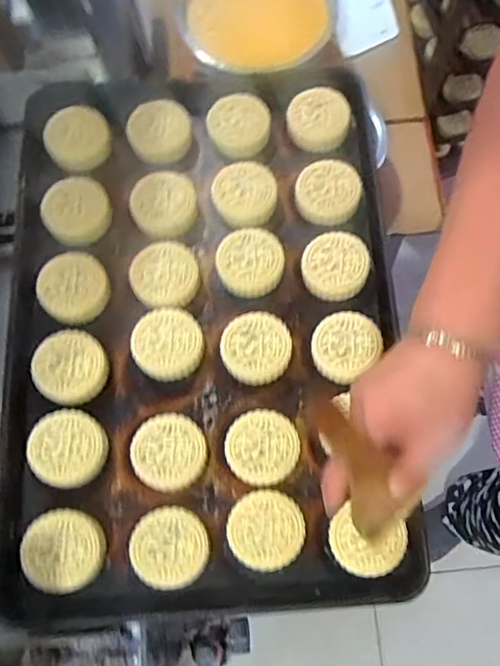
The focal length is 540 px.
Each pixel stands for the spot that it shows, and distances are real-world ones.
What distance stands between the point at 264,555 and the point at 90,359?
0.862 ft

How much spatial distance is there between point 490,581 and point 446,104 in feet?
3.369

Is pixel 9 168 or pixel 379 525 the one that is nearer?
pixel 379 525

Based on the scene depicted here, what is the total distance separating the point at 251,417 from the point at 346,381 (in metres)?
0.103

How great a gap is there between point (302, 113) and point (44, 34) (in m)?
0.378

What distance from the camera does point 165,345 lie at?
0.555 meters

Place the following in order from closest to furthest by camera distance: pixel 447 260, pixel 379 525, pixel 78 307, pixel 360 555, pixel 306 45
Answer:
pixel 447 260 < pixel 379 525 < pixel 360 555 < pixel 78 307 < pixel 306 45

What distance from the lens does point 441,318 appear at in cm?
35.6

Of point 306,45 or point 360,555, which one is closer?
point 360,555

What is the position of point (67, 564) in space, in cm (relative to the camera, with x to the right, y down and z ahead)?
(-16.7, 21.3, 47.9)

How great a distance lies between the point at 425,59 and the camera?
114.7 cm

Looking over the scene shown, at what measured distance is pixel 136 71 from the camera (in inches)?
35.24

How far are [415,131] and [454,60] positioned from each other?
0.302m

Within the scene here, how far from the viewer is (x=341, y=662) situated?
41.59 inches

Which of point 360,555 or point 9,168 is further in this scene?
point 9,168

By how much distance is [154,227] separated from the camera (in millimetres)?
628

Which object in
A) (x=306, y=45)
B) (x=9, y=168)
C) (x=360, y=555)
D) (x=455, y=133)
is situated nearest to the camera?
(x=360, y=555)

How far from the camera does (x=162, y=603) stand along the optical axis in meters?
0.459

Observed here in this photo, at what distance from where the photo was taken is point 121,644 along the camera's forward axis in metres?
0.477

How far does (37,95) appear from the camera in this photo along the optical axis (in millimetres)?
673

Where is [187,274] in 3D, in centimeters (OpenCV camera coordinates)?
(-6.4, -5.8, 58.1)

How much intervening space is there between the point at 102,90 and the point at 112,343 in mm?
312

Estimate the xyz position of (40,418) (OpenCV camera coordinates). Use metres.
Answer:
(-0.205, 0.087, 0.536)
